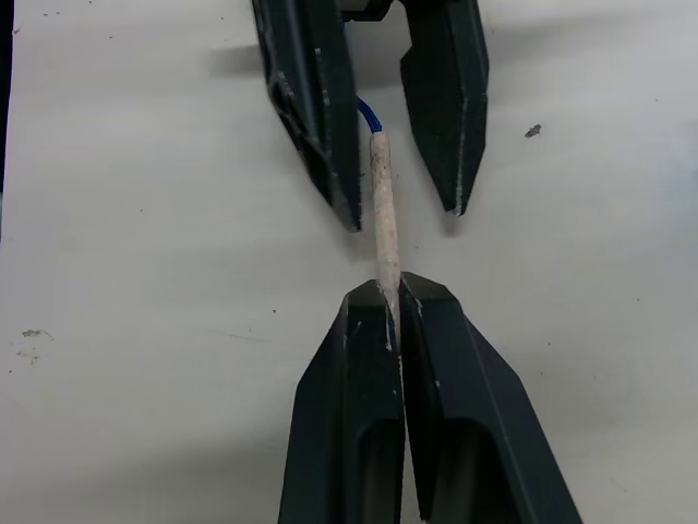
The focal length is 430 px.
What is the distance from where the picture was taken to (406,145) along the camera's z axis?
0.441ft

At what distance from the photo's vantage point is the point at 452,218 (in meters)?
0.126

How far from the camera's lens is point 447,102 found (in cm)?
11.0

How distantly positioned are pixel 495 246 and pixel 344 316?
0.218ft

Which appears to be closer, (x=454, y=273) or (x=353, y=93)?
(x=353, y=93)

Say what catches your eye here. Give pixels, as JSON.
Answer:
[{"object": "dark-blue lace", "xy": [372, 116]}]

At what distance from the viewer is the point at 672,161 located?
0.141 meters

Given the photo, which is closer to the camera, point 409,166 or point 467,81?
point 467,81

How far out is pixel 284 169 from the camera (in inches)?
5.13

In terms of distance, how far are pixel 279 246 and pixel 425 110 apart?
0.185 feet

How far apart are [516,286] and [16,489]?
133 millimetres

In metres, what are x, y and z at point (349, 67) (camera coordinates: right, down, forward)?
(0.000, -0.042, 0.095)

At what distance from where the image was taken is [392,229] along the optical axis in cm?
11.5

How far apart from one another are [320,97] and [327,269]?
4.6cm

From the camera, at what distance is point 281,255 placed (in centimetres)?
12.0

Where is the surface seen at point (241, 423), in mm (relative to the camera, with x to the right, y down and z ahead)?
(-26, 40, 103)

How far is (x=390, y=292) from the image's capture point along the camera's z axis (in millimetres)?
106
